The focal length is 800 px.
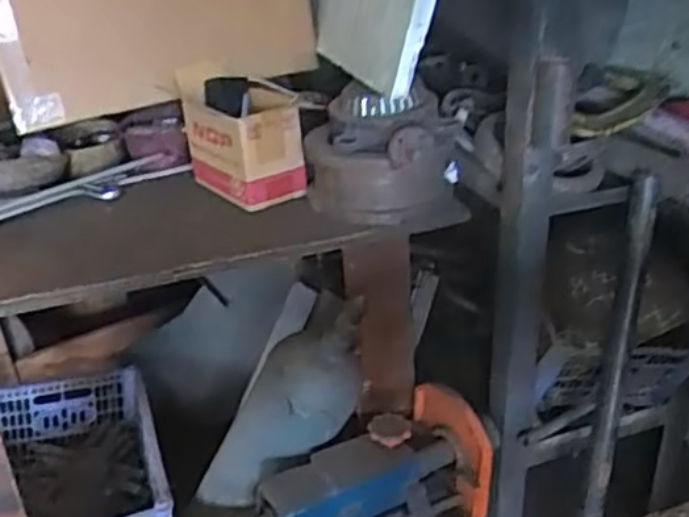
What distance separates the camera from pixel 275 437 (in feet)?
4.08

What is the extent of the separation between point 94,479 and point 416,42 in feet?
3.43

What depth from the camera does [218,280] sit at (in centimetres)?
160.3

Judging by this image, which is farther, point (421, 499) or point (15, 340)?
point (15, 340)

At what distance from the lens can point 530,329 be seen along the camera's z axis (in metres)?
1.23

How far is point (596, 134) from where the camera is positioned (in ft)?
3.88

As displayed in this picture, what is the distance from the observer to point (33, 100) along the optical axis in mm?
1241

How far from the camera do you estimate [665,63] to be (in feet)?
4.36

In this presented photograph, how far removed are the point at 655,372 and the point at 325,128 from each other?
0.65 meters

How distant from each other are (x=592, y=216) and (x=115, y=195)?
33.20 inches

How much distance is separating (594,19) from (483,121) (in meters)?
0.29

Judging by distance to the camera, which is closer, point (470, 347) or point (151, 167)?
point (151, 167)

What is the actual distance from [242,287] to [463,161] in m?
0.57

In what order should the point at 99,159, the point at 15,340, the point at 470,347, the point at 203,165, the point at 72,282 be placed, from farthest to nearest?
the point at 15,340
the point at 470,347
the point at 99,159
the point at 203,165
the point at 72,282

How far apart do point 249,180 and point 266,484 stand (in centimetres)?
45.4

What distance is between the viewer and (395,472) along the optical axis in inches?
48.01

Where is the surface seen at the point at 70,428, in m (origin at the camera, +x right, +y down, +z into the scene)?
(-0.563, 0.349, 1.634)

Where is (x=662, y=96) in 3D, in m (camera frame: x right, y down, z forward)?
(0.497, -0.253, 1.262)

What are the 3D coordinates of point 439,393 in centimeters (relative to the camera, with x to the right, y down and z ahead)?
(15.4, 21.9, 129.9)

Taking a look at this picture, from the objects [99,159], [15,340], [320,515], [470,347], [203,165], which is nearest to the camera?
[320,515]

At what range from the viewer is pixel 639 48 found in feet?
4.78

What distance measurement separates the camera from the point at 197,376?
176.3 cm

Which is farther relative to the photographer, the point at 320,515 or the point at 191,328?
the point at 191,328
